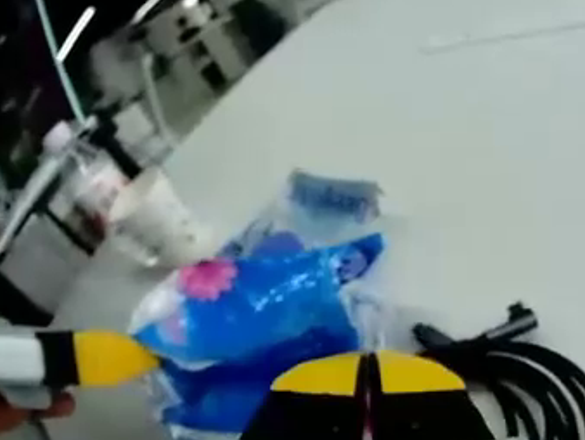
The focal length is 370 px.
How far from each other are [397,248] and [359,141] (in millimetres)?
140

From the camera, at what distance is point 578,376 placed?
0.089 metres

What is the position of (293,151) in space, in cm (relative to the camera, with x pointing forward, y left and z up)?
(38.1, 0.0, 7.1)

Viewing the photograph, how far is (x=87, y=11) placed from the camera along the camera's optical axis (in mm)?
3511

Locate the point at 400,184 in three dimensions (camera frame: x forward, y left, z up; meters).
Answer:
(0.253, -0.077, 0.025)

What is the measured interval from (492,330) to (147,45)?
4797 mm

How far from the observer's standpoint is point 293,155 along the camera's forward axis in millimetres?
375

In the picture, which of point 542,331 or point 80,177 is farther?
point 80,177

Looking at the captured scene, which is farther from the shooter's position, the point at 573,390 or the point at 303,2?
the point at 303,2

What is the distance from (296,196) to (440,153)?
114mm

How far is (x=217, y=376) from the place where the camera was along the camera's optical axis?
16.0 cm

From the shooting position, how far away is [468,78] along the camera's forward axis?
11.77 inches

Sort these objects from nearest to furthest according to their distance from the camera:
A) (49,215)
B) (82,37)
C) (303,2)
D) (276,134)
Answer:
(276,134) → (49,215) → (303,2) → (82,37)

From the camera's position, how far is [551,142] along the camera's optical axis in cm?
19.4

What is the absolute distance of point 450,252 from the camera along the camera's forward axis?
19.1 cm

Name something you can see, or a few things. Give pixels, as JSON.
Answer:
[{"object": "coiled black cable", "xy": [521, 397]}]

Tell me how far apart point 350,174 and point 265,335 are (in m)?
0.176

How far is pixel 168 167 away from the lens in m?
0.612
